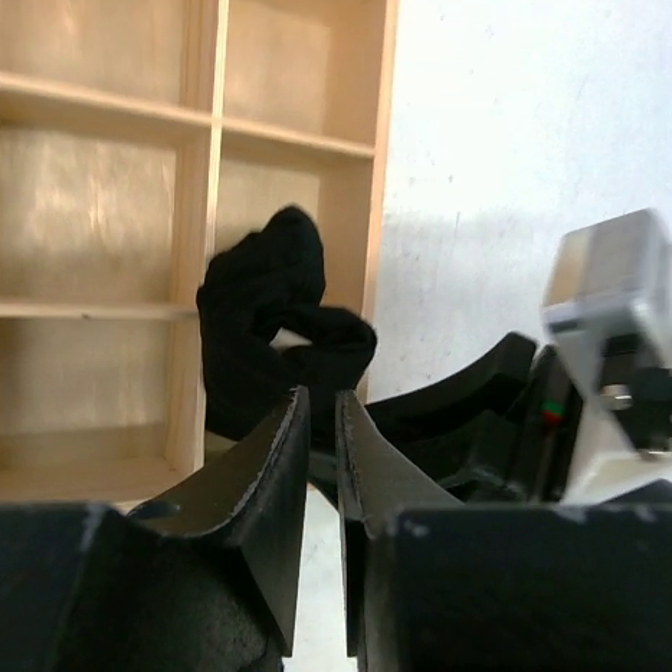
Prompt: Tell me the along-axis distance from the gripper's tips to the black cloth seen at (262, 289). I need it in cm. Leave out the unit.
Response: 7.1

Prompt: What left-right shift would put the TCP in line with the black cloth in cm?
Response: left by 2.8

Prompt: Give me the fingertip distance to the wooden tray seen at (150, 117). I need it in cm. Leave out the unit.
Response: 13.9

